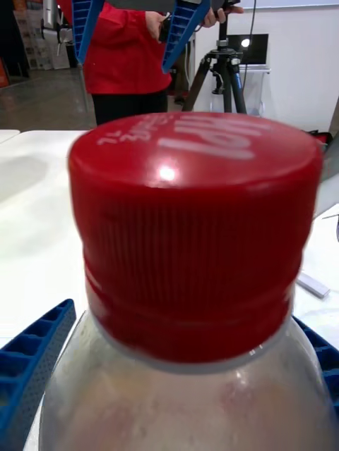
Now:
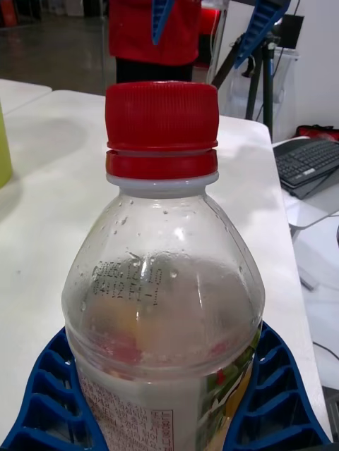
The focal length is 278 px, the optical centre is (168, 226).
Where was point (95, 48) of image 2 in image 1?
[81, 94]
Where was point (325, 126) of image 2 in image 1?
[310, 131]
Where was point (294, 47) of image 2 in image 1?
[264, 62]
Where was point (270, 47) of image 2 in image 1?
[233, 62]
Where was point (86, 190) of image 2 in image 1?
[37, 222]
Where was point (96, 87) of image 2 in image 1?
[84, 128]
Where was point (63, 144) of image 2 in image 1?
[22, 181]
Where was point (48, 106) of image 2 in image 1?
[13, 147]
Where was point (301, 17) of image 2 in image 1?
[266, 35]
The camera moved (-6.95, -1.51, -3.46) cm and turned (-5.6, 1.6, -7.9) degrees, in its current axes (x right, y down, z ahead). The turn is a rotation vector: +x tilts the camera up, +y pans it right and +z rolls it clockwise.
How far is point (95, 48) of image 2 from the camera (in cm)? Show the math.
Same point in image 1: (81, 94)
Lens distortion: small
Without the rotation = (81, 94) rotated by (5.6, -1.6, 7.9) degrees = (89, 45)
Parallax in x = 89 - 95 = -6 px, too small to triangulate
Depth by eye ≈ 432.7 cm
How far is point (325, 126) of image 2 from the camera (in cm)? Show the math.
Same point in image 1: (310, 131)
Lens distortion: small
Without the rotation = (310, 131) rotated by (5.6, -1.6, 7.9) degrees = (319, 122)
Parallax in x = 319 - 325 = -6 px, too small to triangulate
Depth by eye ≈ 229.8 cm
